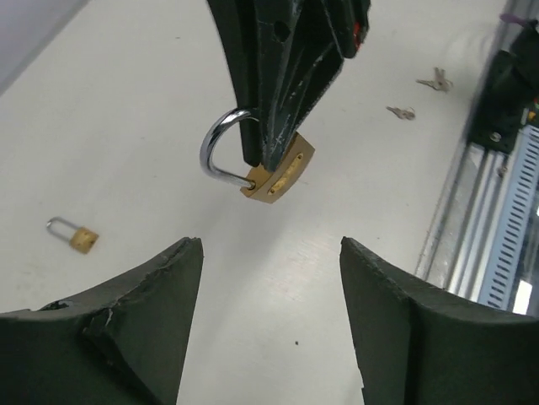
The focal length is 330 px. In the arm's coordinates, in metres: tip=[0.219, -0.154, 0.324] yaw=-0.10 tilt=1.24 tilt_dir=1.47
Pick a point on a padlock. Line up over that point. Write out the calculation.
Padlock: pixel (82, 240)
Going straight down, the gripper lands at: (271, 301)
Gap right in the image: about -0.259 m
Gap up in the image: about 0.076 m
Image right, in the arm's axes = (cos(yaw), sin(yaw)) = (cos(-0.10), sin(-0.10)) = (0.995, -0.100)
Image up, in the arm's axes = (-sin(yaw), cos(yaw)) = (0.100, 0.995)
Move = gap right * image right + gap up * image up = -0.259 * (0.995, -0.100) + 0.076 * (0.100, 0.995) = (-0.250, 0.102) m
New position = tip + move = (0.219, -0.154) + (-0.250, 0.102) = (-0.031, -0.052) m
Length of the move = sqrt((-0.250)^2 + 0.102^2) = 0.270 m
Lined up before the move (within 0.02 m)? 0.270 >= 0.02, so no
